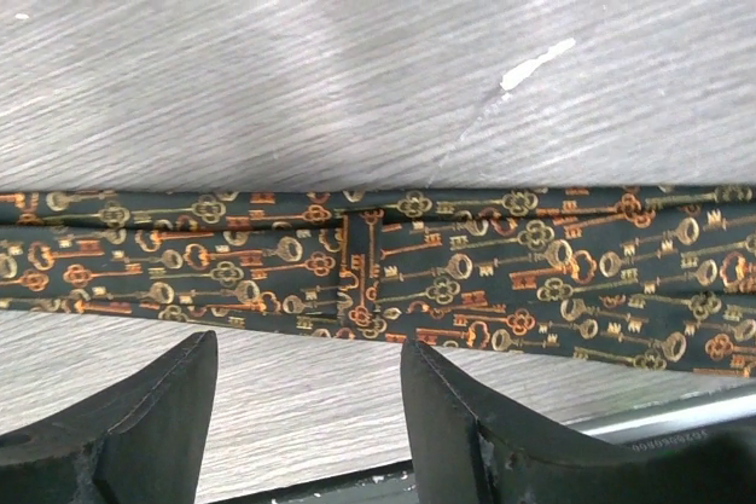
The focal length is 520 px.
**I want to know the distance between the gripper fingertips and the fabric at column 638, row 277.**
Estimated at 138 millimeters.

